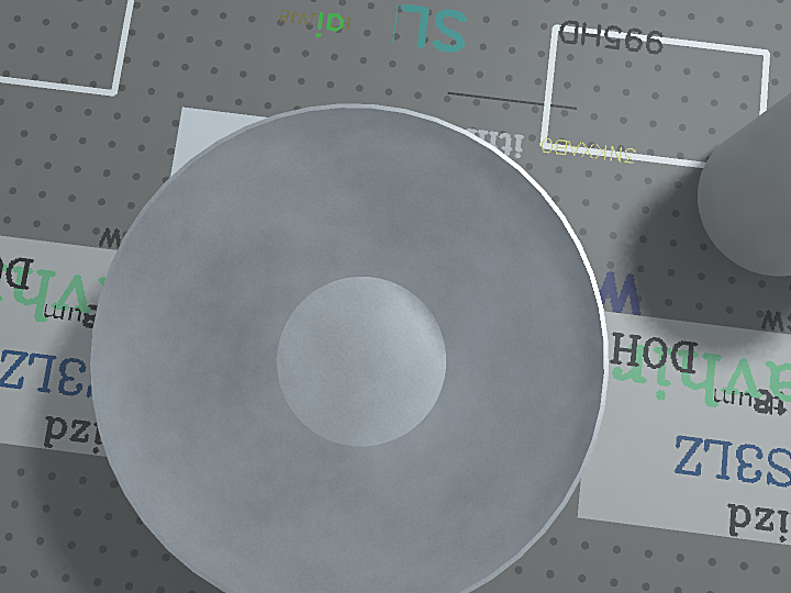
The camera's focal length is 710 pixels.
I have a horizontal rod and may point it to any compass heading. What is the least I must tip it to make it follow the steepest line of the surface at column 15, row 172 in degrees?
roughly 0°

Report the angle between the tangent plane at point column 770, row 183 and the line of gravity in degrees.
roughly 0°

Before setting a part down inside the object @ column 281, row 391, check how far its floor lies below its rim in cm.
roughly 7.7 centimeters

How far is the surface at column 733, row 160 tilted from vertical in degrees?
roughly 0°

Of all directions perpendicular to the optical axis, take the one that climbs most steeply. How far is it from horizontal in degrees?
roughly 7°

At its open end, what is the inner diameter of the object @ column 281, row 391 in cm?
roughly 15.3 centimeters

